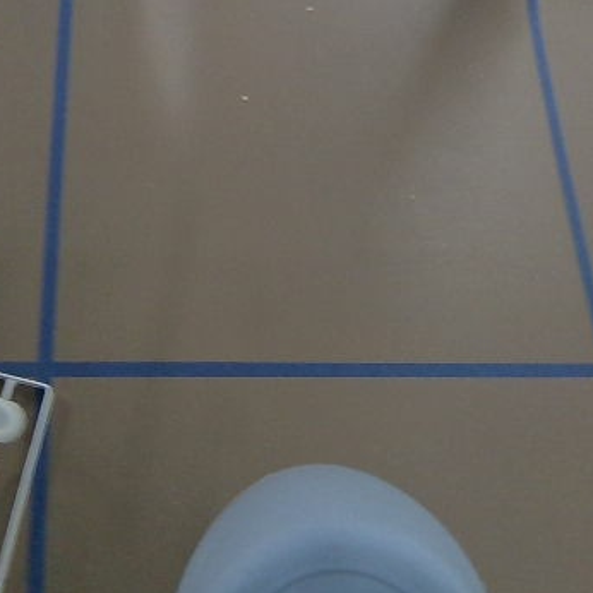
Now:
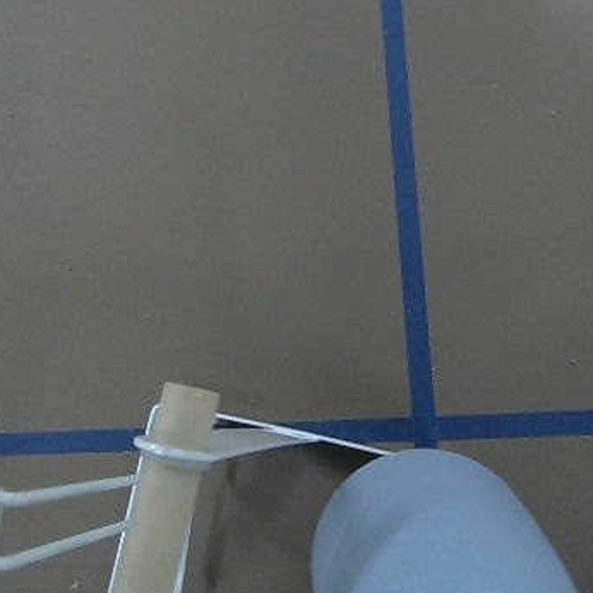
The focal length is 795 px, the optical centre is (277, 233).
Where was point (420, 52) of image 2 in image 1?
[76, 136]
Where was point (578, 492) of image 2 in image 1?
[132, 409]
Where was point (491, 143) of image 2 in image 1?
[111, 197]
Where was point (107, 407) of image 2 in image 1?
out of view
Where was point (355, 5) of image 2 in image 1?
[38, 100]
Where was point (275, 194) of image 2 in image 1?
out of view
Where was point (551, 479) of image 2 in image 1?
[117, 400]
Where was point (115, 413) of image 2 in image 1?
out of view
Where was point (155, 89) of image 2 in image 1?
out of view
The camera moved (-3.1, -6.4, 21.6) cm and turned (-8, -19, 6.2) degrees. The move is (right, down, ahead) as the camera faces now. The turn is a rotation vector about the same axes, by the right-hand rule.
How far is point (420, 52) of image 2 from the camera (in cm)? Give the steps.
Match in image 1: (76, 136)
Lens distortion: small
Corrected for the turn = (76, 136) rotated by (8, 19, -6.2) degrees = (327, 33)
Parallax in x = 327 − 420 = -93 px
Pixels from centre = 327 − 277 = 50 px
Depth = (focal length × move right − pixels from centre × move ahead) / parallax = (795 × (-3.1) − 50 × 21.6) / (-93) = (-2464.5 − 1080) / (-93) = -3544.5 / (-93) = 38.1 cm
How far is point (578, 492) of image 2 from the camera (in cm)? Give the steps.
Match in image 1: (132, 409)
Lens distortion: small
Corrected for the turn = (132, 409) rotated by (8, 19, -6.2) degrees = (412, 294)
Parallax in y = 294 − 492 = -198 px
Pixels from centre = 294 − 233 = 61 px
Depth = (focal length × move down − pixels from centre × move ahead) / parallax = (795 × (-6.4) − 61 × 21.6) / (-198) = (-5088 − 1317.6) / (-198) = -6405.6 / (-198) = 32.4 cm
